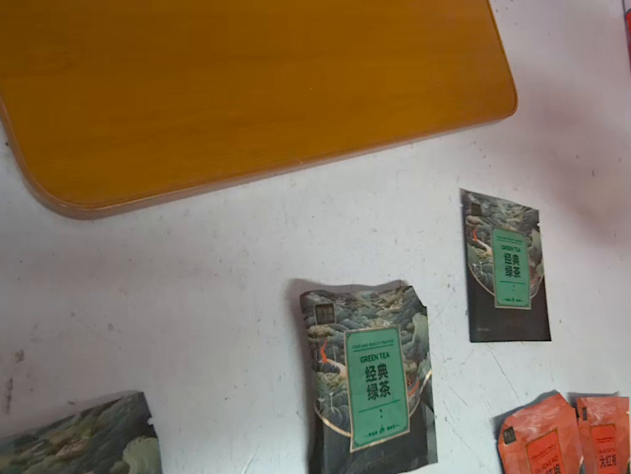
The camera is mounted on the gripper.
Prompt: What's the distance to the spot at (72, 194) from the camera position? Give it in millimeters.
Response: Depth: 145 mm.

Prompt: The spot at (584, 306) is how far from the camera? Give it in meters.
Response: 0.312 m, roughly.

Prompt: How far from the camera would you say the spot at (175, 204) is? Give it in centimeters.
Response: Approximately 17.2 cm.

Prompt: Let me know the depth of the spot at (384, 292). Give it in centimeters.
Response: The depth is 21.1 cm.

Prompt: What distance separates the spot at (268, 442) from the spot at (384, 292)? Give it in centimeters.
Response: approx 8.7 cm

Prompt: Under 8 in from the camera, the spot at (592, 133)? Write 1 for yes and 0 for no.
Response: 0

